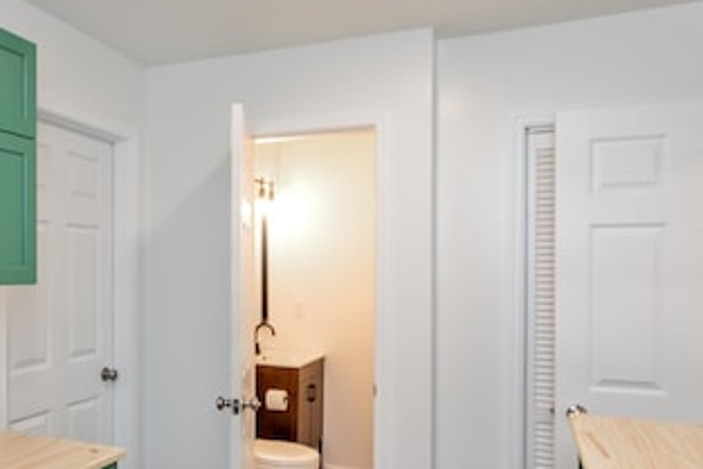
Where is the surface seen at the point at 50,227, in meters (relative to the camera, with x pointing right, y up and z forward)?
(-1.24, 0.03, 2.55)

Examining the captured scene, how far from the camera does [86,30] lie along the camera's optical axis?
266 centimetres

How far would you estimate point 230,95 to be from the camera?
10.1ft

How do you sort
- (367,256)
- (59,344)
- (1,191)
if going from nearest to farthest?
(1,191) < (59,344) < (367,256)

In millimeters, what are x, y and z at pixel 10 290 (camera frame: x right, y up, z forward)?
(-1268, -207, 2253)

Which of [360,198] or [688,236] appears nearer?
[688,236]

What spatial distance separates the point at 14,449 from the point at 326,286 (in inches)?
111

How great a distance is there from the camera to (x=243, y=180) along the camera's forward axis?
250 cm

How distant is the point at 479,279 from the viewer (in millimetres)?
2914

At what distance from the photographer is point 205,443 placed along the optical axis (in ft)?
9.89

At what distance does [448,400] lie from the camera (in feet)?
9.56

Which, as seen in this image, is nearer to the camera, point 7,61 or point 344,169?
point 7,61

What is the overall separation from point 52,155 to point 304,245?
2.16 m

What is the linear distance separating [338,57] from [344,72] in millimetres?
77

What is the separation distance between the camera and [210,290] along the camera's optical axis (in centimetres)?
303

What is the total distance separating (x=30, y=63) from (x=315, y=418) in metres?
3.01

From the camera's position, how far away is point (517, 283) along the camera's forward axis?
9.47 feet

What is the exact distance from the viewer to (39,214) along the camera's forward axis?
248cm

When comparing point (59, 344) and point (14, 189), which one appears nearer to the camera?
point (14, 189)

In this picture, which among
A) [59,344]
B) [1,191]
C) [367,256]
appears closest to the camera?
[1,191]

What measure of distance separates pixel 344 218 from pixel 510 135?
65.8 inches

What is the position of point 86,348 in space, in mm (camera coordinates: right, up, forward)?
(-1185, -514, 2769)

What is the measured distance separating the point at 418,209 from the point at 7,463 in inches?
72.4
